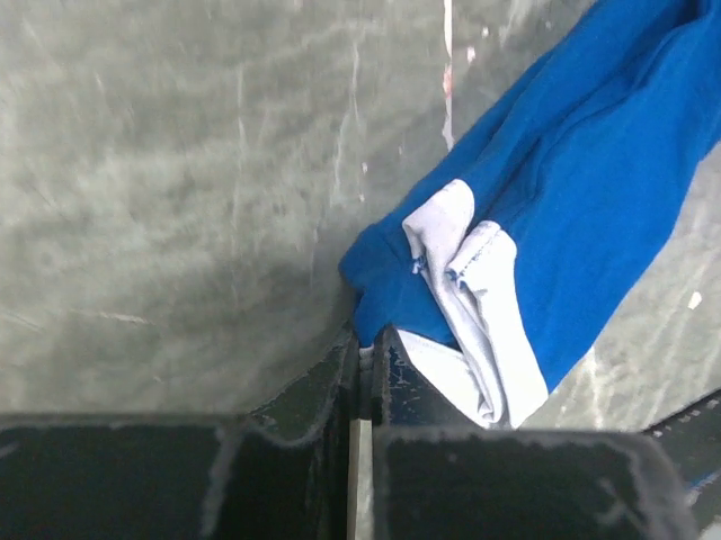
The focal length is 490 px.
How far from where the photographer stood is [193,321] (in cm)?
13.7

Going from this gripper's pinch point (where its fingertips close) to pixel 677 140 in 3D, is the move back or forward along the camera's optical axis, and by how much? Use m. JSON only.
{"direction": "forward", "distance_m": 0.031}

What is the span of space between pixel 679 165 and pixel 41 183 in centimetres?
21.2

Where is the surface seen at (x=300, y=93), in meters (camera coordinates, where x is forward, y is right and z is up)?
(0.135, -0.016, 0.048)

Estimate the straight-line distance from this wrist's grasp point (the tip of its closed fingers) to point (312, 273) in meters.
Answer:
0.025

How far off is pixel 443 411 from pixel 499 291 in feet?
0.232

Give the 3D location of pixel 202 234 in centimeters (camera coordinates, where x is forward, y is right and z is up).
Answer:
(13.3, -4.2, 0.9)

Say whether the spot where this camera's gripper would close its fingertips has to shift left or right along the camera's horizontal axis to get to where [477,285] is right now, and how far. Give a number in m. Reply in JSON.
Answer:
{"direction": "right", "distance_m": 0.030}

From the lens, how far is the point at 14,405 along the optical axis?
0.402 feet

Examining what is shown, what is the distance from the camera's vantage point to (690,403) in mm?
289

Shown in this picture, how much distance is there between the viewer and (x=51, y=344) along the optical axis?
0.403 ft

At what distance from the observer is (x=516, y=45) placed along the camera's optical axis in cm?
16.3

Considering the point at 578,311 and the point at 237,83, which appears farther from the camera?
the point at 578,311

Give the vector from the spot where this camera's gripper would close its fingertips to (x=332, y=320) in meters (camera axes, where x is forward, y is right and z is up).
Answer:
(0.008, -0.012, 0.002)

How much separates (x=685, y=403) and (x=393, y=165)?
258 millimetres

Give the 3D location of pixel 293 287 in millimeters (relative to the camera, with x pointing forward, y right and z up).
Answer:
(148, -20, -5)

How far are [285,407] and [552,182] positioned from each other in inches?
4.56

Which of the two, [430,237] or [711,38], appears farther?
[711,38]

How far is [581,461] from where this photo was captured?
3.1cm

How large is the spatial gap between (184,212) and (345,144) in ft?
0.161

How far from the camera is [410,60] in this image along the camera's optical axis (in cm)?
14.7

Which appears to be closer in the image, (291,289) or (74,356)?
(74,356)

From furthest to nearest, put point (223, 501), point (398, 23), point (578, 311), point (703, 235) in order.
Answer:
point (703, 235)
point (578, 311)
point (398, 23)
point (223, 501)

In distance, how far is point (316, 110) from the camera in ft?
0.452

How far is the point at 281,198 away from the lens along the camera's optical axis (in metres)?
0.139

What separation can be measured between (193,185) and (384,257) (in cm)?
5.6

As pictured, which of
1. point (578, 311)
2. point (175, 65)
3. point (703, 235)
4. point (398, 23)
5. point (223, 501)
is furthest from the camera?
point (703, 235)
